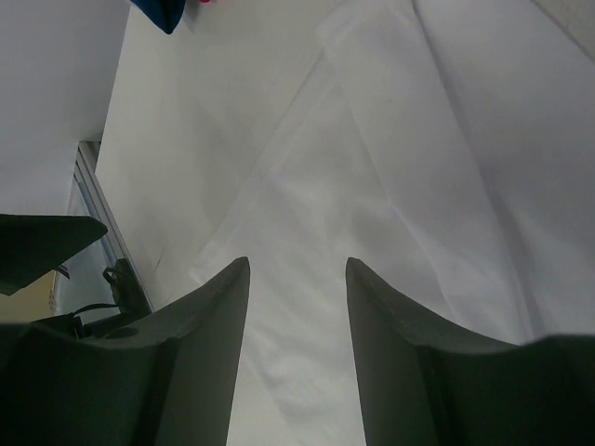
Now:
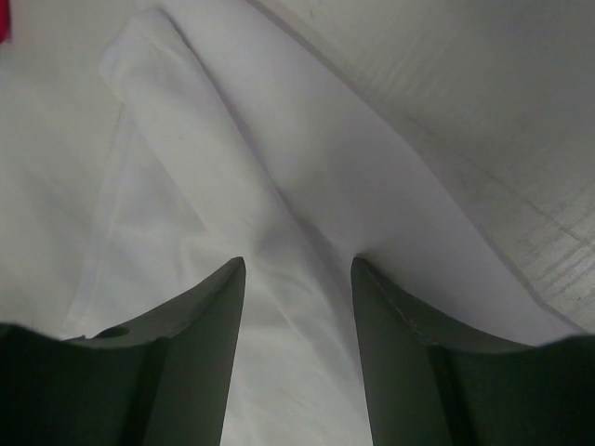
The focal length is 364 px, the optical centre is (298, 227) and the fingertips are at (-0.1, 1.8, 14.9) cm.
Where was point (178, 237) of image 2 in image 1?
[346, 197]
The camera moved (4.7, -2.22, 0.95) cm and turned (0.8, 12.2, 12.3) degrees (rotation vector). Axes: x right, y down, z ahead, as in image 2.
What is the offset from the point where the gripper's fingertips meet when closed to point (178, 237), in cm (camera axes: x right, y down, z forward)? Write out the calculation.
Same point in image 1: (346, 197)
Lens distortion: small
Corrected for the turn = (346, 197) rotated by (-0.8, -12.2, -12.3) degrees = (262, 201)
Parallax in x = 262 − 178 = 84 px
Pixels from centre = 262 − 298 = -36 px
Depth = (focal length × move right − pixels from centre × move ahead) ÷ parallax = (364 × 4.7 − (-36) × 0.95) ÷ 84 = (1710.8 − (-34.2)) ÷ 84 = 1745 ÷ 84 = 20.8 cm
Right of the camera = (x − centre x) × depth ÷ focal length = (178 − 298) × 20.8 ÷ 364 = -6.9 cm
Down from the camera = (y − centre y) × depth ÷ focal length = (237 − 227) × 20.8 ÷ 364 = 0.6 cm
Offset = (right, down, depth) − fingertips = (-6.9, 0.6, 20.8) − (-0.1, 1.8, 14.9) = (-6.8, -1.2, 5.9) cm
Would the fingertips close on that exact spot? no
